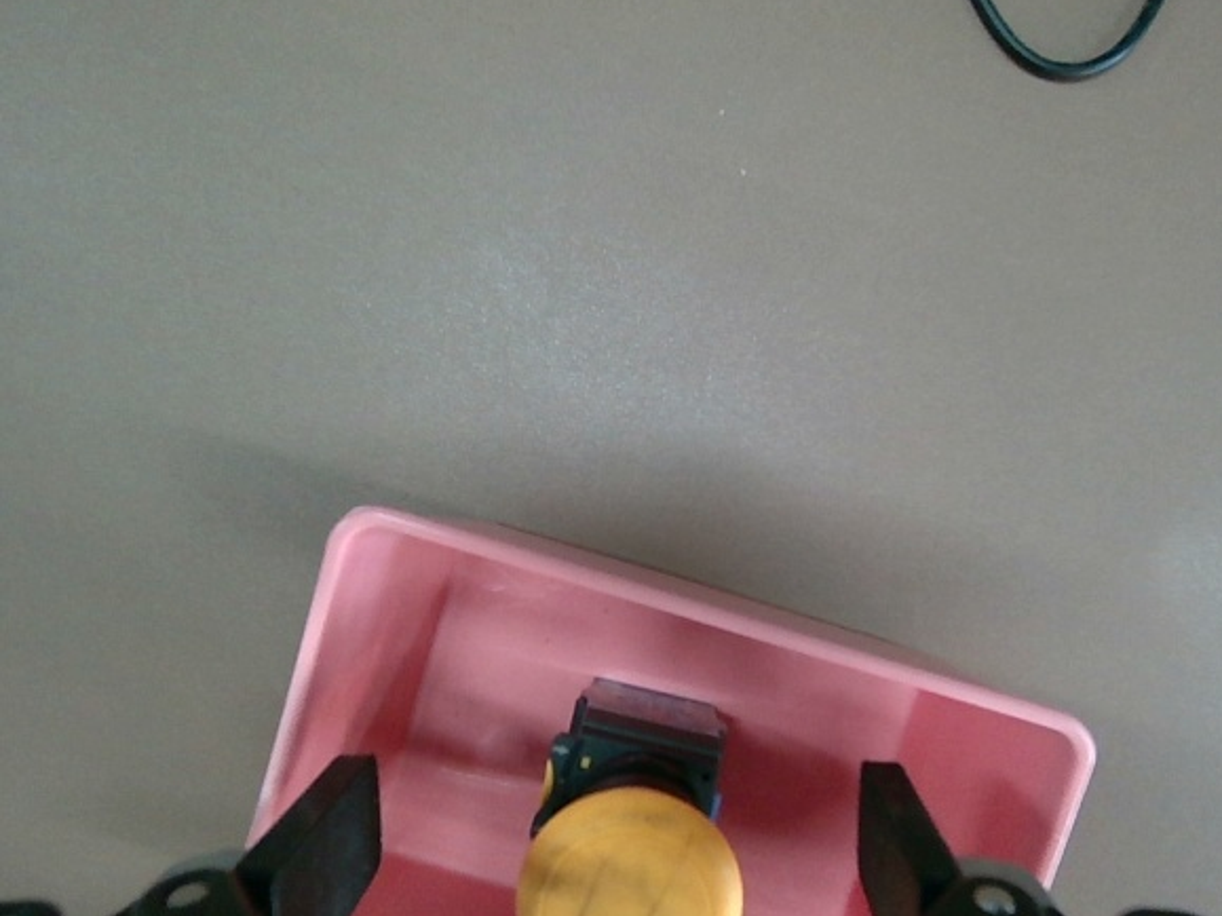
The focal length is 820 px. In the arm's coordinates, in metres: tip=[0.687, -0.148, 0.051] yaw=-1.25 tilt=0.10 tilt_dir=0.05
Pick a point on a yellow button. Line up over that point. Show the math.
Yellow button: at (629, 881)
Going straight down, the gripper lands at: (626, 781)
Offset right in the image ≈ 0.002 m
Offset up in the image ≈ -0.006 m
Image right, in the arm's axes = (cos(yaw), sin(yaw)) = (cos(-1.25), sin(-1.25)) = (0.315, -0.949)
Image up, in the arm's axes = (-sin(yaw), cos(yaw)) = (0.949, 0.315)
Move = offset right * image right + offset up * image up = 0.002 * (0.315, -0.949) + (-0.006) * (0.949, 0.315) = (-0.005, -0.004) m
Target = tip + move = (0.687, -0.148) + (-0.005, -0.004) = (0.682, -0.152) m
Length of the move = sqrt((-0.005)^2 + (-0.004)^2) = 0.006 m
Already lined up (within 0.02 m)? 0.006 < 0.02, so yes
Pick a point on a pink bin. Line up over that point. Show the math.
Pink bin: at (456, 638)
Going straight down, the gripper lands at: (626, 781)
Offset right in the image ≈ -0.045 m
Offset up in the image ≈ 0.019 m
Image right, in the arm's axes = (cos(yaw), sin(yaw)) = (cos(-1.25), sin(-1.25)) = (0.315, -0.949)
Image up, in the arm's axes = (-sin(yaw), cos(yaw)) = (0.949, 0.315)
Move = offset right * image right + offset up * image up = -0.045 * (0.315, -0.949) + 0.019 * (0.949, 0.315) = (0.004, 0.049) m
Target = tip + move = (0.687, -0.148) + (0.004, 0.049) = (0.691, -0.099) m
Length of the move = sqrt(0.004^2 + 0.049^2) = 0.049 m
Already lined up (within 0.02 m)? 0.049 >= 0.02, so no
